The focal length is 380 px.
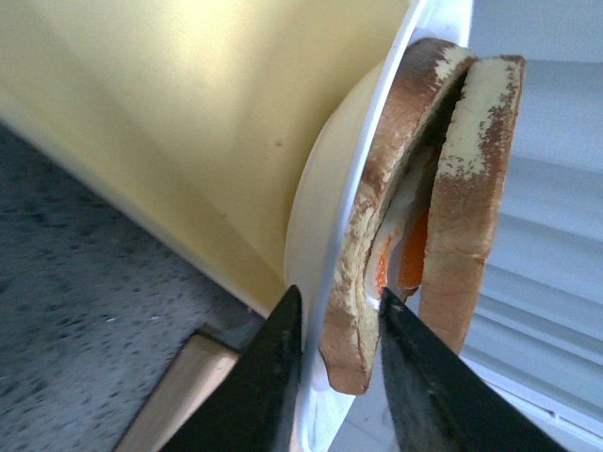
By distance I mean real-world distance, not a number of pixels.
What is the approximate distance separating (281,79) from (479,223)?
0.269 feet

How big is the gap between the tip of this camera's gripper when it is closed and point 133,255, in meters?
0.059

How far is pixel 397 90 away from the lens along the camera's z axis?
106 mm

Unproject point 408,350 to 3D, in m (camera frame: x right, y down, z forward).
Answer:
(0.022, 0.025, 0.078)

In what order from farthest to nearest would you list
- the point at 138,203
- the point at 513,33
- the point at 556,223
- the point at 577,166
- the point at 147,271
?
the point at 556,223 > the point at 577,166 > the point at 513,33 > the point at 147,271 > the point at 138,203

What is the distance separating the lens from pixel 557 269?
0.501 m

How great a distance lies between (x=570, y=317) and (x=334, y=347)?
2.130ft

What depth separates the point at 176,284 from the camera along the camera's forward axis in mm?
124

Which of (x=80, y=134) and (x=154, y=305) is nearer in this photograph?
(x=80, y=134)

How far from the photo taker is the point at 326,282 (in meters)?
0.085

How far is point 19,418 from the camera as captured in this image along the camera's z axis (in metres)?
0.093

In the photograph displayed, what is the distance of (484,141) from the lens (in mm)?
98

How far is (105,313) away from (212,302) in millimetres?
41

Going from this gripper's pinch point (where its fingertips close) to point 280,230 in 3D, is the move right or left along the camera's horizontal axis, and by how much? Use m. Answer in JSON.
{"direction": "left", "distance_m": 0.019}

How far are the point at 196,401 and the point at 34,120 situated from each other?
0.103 meters

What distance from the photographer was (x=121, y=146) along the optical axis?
0.082 m

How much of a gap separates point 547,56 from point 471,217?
10.09 inches

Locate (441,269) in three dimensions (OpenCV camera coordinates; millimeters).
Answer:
(39, 11, 105)

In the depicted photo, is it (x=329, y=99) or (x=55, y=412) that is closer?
(x=55, y=412)

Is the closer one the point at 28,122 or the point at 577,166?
the point at 28,122

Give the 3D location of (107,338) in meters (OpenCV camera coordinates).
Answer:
(-0.056, 0.031, 0.109)

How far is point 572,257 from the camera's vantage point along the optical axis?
46.6 cm

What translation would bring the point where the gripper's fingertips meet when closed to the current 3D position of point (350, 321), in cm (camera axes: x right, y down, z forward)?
(0.4, 0.7, 0.4)

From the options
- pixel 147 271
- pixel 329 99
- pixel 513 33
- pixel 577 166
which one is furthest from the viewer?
pixel 577 166

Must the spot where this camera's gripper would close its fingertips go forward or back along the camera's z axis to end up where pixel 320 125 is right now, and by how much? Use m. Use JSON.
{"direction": "forward", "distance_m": 0.056}

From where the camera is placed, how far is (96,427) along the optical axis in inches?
4.49

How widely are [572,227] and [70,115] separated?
1.635 ft
